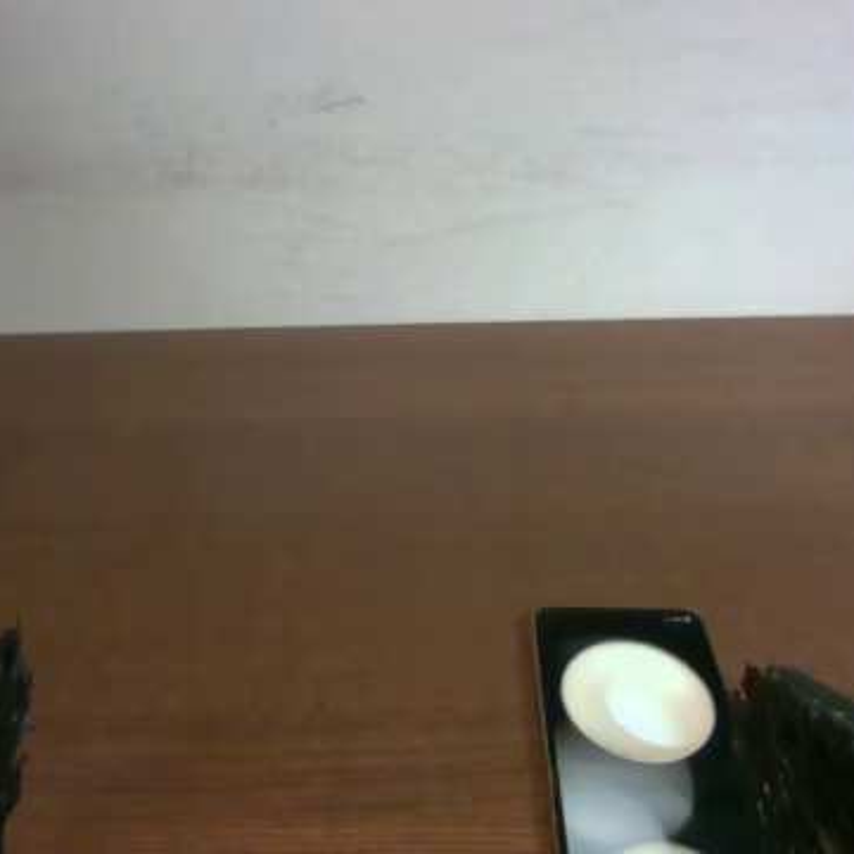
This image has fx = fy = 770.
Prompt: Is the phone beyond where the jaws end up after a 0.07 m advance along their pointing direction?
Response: Yes.

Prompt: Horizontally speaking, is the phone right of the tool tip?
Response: Yes.

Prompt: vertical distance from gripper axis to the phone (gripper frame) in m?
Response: Down by 0.156 m.

